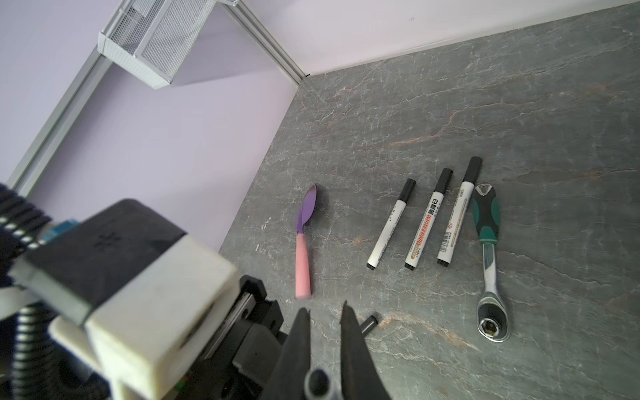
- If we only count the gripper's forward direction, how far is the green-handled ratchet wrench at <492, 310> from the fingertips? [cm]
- Around 8.8 centimetres forward.
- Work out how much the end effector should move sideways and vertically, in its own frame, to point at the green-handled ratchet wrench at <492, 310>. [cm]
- It's 16.6 centimetres right and 10.5 centimetres down.
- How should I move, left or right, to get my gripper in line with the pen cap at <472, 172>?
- Right for the pen cap at <472, 172>.
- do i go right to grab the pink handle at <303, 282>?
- no
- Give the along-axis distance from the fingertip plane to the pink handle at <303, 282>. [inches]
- That'd be 8.4 inches.
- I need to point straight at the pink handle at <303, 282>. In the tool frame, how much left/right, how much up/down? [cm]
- Move the gripper 3.3 centimetres left and 20.3 centimetres down.
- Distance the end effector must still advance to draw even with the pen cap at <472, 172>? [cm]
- Approximately 20.8 centimetres.
